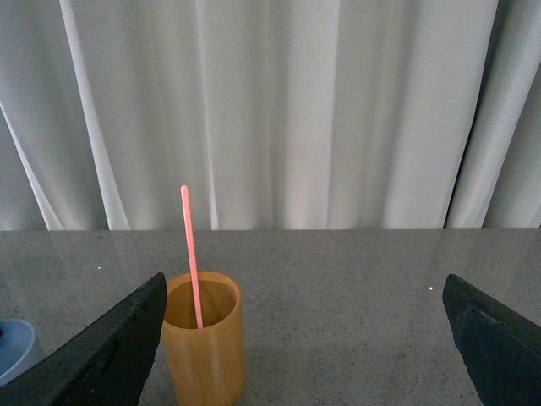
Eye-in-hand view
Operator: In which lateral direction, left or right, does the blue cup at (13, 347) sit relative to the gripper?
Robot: left
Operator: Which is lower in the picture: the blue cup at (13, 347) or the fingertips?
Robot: the blue cup at (13, 347)
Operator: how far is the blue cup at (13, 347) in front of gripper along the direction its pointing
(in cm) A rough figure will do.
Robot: 14
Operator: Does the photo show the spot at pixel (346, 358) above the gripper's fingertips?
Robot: no
